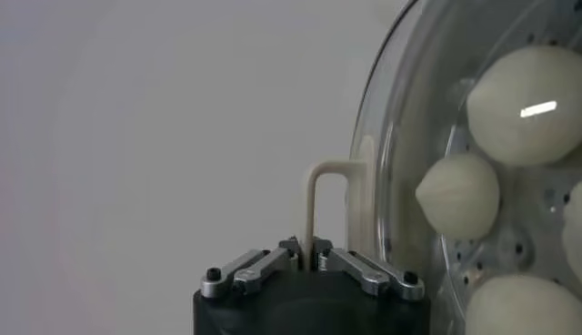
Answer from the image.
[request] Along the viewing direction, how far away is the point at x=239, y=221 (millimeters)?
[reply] 496 millimeters
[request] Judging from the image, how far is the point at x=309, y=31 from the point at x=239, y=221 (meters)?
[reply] 0.36 meters
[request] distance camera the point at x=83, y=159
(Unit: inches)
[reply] 20 inches
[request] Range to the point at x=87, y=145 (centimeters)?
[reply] 50 centimeters
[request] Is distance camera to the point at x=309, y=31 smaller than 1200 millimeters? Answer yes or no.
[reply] yes
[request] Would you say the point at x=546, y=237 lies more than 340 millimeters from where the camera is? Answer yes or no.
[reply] no
